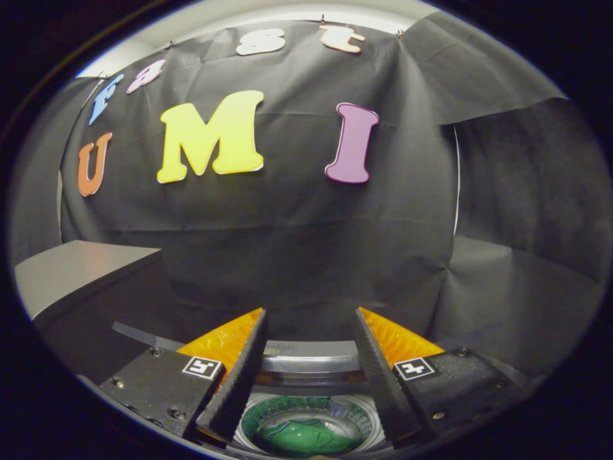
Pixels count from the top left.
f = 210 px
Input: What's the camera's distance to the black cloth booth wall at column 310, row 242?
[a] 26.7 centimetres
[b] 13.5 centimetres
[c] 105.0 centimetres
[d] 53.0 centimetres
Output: d
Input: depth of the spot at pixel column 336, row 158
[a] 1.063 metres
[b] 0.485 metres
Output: b
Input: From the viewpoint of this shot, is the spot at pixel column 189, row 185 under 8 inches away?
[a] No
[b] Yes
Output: a
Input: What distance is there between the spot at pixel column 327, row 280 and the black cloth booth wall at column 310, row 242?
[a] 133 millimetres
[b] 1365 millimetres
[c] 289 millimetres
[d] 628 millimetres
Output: a
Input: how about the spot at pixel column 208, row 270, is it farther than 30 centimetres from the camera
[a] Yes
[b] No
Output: a
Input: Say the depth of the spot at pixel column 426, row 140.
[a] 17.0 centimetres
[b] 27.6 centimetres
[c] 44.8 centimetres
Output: c
